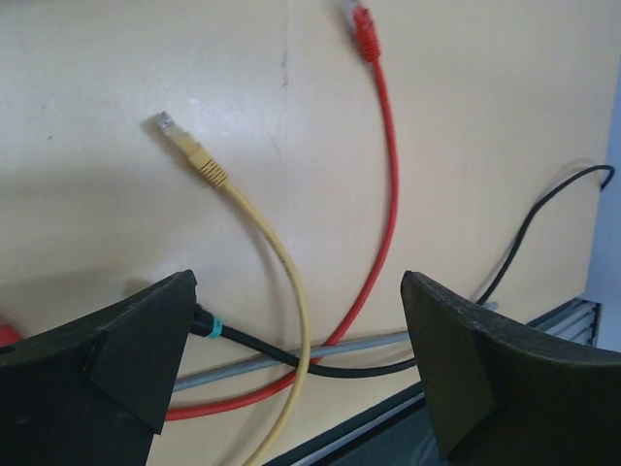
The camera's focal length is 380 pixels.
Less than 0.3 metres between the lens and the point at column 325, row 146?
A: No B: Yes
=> B
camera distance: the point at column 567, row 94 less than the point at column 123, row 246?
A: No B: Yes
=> A
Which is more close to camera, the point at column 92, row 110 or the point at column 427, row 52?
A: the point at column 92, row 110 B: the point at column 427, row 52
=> A
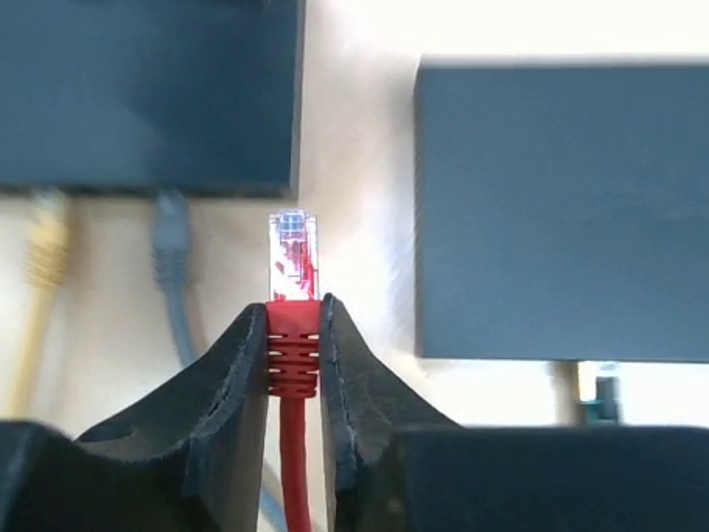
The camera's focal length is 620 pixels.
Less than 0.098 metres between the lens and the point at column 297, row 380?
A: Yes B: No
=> B
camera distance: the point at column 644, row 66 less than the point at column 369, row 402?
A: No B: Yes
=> A
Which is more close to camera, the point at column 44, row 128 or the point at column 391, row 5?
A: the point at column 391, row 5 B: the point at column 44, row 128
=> B
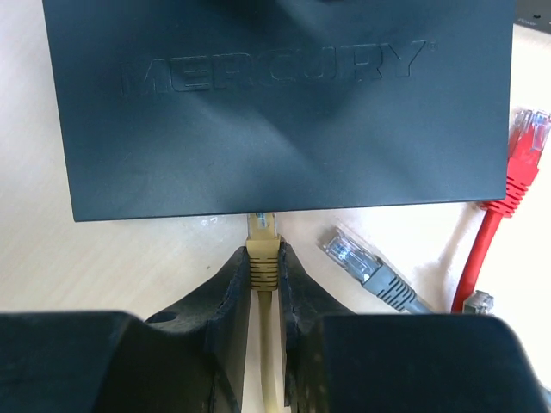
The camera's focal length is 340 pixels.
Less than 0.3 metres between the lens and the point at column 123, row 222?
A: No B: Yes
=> B
